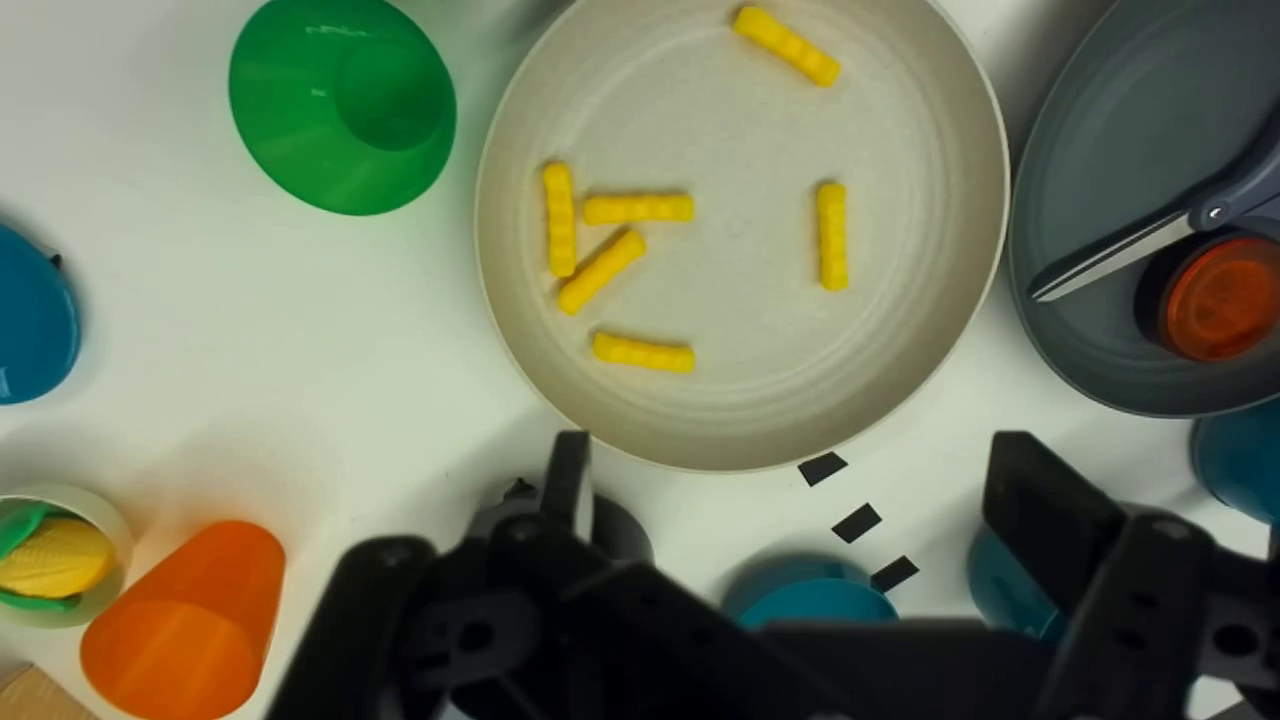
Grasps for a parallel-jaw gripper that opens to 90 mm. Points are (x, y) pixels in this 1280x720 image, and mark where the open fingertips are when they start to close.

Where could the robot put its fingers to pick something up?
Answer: [[533, 223], [586, 218]]

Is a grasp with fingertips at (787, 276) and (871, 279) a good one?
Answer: Yes

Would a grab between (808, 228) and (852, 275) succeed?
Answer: No

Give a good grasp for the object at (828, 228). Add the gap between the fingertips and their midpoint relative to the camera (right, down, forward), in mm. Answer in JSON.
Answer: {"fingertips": [[796, 249], [864, 254]], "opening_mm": 36, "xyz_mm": [96, -56, 375]}

